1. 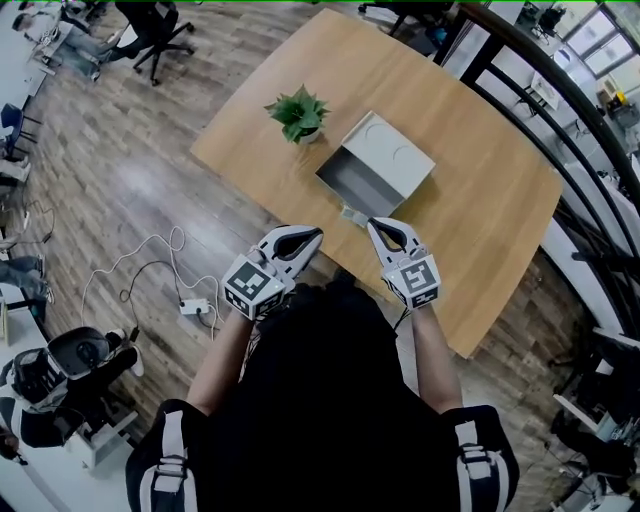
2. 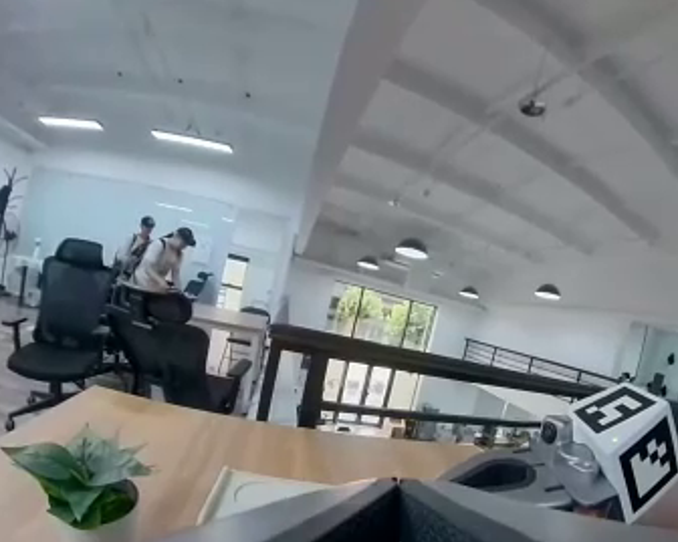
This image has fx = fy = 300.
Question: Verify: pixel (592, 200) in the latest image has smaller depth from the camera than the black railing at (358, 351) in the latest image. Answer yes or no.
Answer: no

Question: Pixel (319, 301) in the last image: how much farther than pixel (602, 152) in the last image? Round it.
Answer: around 3.6 metres

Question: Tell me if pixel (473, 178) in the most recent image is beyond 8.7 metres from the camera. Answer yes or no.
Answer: no

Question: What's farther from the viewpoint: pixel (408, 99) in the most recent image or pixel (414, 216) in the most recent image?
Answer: pixel (414, 216) in the most recent image

